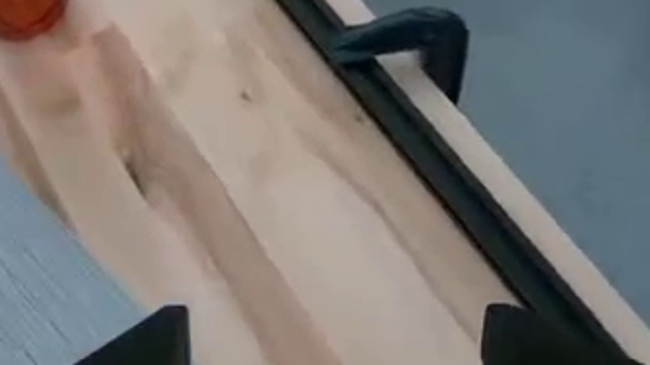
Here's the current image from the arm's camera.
point x=578, y=59 z distance from camera = 134.7 cm.
line length point x=584, y=261 to point x=576, y=216 = 92.8 cm.
point x=273, y=201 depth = 37.3 cm.
point x=576, y=216 camera distance = 121.1 cm.
far object point x=584, y=261 vs point x=124, y=126 = Point x=124, y=126.
point x=358, y=320 distance from lens = 34.1 cm.
point x=248, y=116 z distance from camera = 39.8 cm.
